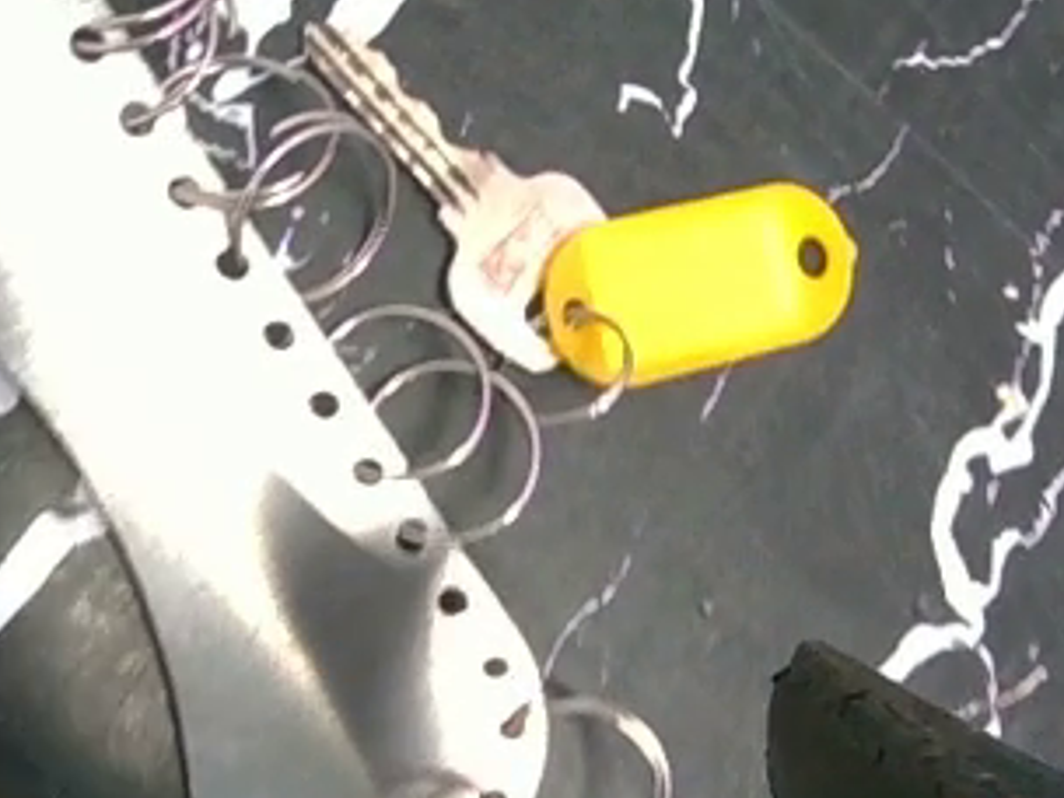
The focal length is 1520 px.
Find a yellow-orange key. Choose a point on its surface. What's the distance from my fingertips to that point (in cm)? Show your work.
Where the fingertips would meet: at (347, 674), depth ≈ 14.9 cm
Yellow-orange key: at (712, 278), depth ≈ 20.2 cm
Ahead = object depth - fingertip depth = 20.2 - 14.9 = 5.3 cm
Right of the fingertips ≈ 4.8 cm
Down from the fingertips ≈ -4.7 cm
Straight-line distance = √(ahead² + right² + down²) = √(5.3² + 4.8² + (-4.7)²) = 8.6 cm
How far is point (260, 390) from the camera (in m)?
0.185
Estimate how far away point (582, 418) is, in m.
0.202
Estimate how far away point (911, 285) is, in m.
0.218
